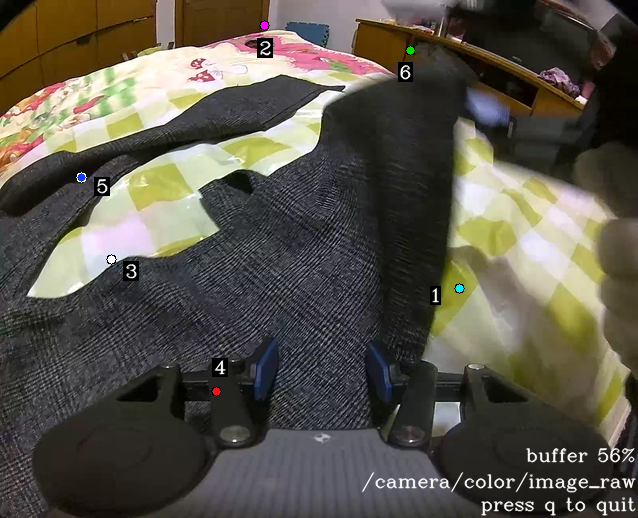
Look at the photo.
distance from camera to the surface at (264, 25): 2040 millimeters
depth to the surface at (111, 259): 167 millimeters
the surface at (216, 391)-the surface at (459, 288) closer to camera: The surface at (216, 391)
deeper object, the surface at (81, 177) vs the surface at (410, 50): The surface at (410, 50)
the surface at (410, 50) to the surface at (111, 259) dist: 1435 millimeters
